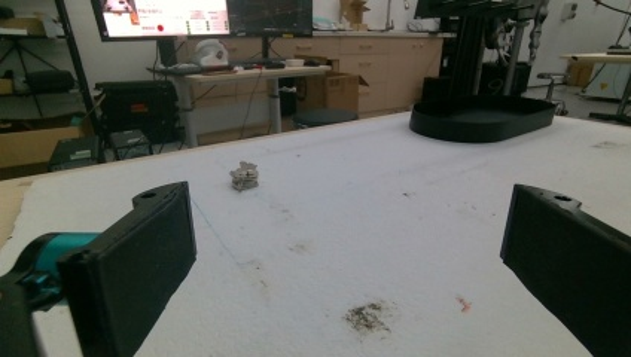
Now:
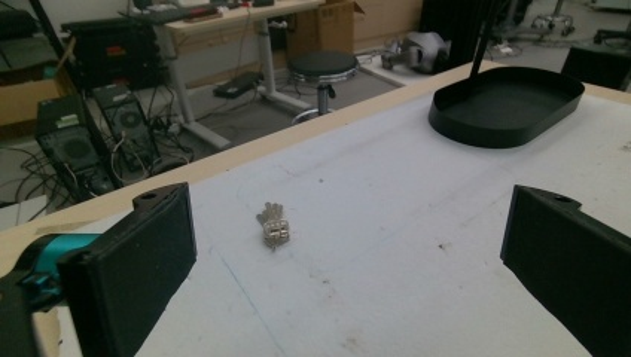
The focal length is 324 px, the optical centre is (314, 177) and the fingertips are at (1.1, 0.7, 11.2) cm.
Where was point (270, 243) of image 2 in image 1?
[238, 187]
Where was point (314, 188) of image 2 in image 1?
[291, 159]
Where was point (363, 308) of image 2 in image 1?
[318, 227]
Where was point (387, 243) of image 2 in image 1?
[352, 190]
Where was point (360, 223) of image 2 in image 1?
[329, 179]
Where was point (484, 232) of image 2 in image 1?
[450, 188]
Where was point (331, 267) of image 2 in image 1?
[292, 202]
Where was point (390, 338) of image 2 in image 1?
[341, 246]
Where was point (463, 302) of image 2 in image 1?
[421, 227]
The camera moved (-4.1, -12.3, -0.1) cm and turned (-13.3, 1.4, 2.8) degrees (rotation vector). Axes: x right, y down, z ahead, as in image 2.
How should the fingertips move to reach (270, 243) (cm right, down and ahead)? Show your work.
In image 1: (238, 187)
Lens distortion: small
With the camera's turn undone = (238, 187) rotated by (13.3, -1.4, -2.8) degrees = (227, 115)
Parallax in y = 115 − 243 = -128 px
Pixels from centre = 115 − 177 = -62 px
Depth = (focal length × move down − pixels from centre × move ahead) ÷ parallax = (324 × (-12.3) − (-62) × (-0.1)) ÷ (-128) = (-3985.2 − 6.2) ÷ (-128) = -3991.4 ÷ (-128) = 31.2 cm
Right of the camera = (x − centre x) × depth ÷ focal length = (270 − 314) × 31.2 ÷ 324 = -4.2 cm
Down from the camera = (y − centre y) × depth ÷ focal length = (243 − 177) × 31.2 ÷ 324 = 6.4 cm
Offset = (right, down, depth) − fingertips = (-4.2, 6.4, 31.2) − (1.1, 0.7, 11.2) = (-5.3, 5.7, 20.0) cm
Between the fingers? no
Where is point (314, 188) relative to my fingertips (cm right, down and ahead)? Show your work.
In image 1: (291, 159)
Lens distortion: small
With the camera's turn undone = (291, 159) rotated by (13.3, -1.4, -2.8) degrees = (279, 82)
Parallax in y = 82 − 188 = -106 px
Pixels from centre = 82 − 177 = -95 px
Depth = (focal length × move down − pixels from centre × move ahead) ÷ parallax = (324 × (-12.3) − (-95) × (-0.1)) ÷ (-106) = (-3985.2 − 9.5) ÷ (-106) = -3994.7 ÷ (-106) = 37.7 cm
Right of the camera = (x − centre x) × depth ÷ focal length = (314 − 314) × 37.7 ÷ 324 = 0.0 cm
Down from the camera = (y − centre y) × depth ÷ focal length = (188 − 177) × 37.7 ÷ 324 = 1.3 cm
Offset = (right, down, depth) − fingertips = (0.0, 1.3, 37.7) − (1.1, 0.7, 11.2) = (-1.1, 0.6, 26.5) cm
Between the fingers? no
